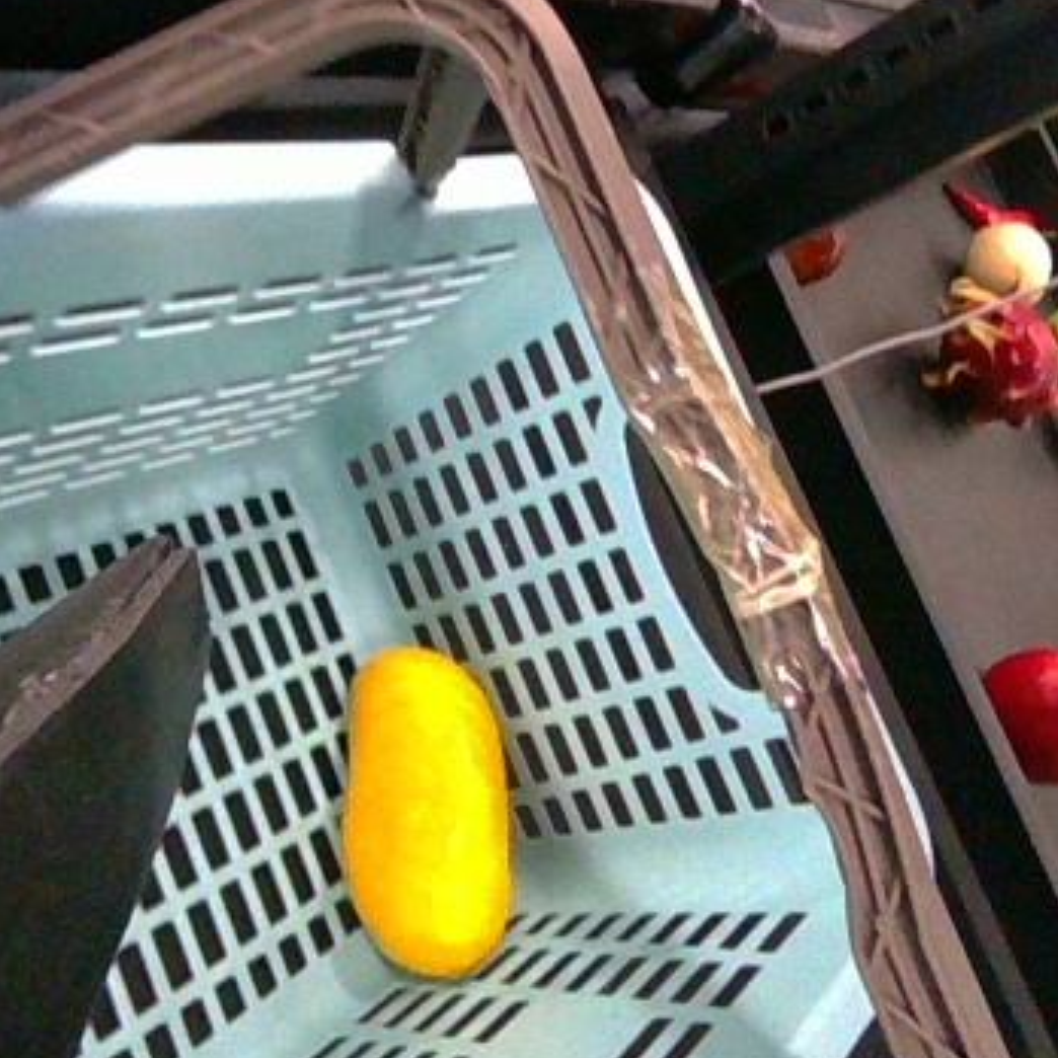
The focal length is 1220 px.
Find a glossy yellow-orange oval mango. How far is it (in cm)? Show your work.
Location: (427, 828)
Edge pixels: (427, 652), (427, 974)
Size in the image = 974 - 652 = 322 px
Physical size: about 11.5 cm
Depth = focal length * physical size / size in the image = 1220 * 11.5 / 322 = 43.6 cm
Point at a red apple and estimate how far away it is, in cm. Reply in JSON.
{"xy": [1053, 700], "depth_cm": 85.0}
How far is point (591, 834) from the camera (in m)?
0.48
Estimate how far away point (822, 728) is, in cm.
19.2
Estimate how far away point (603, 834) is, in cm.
47.3
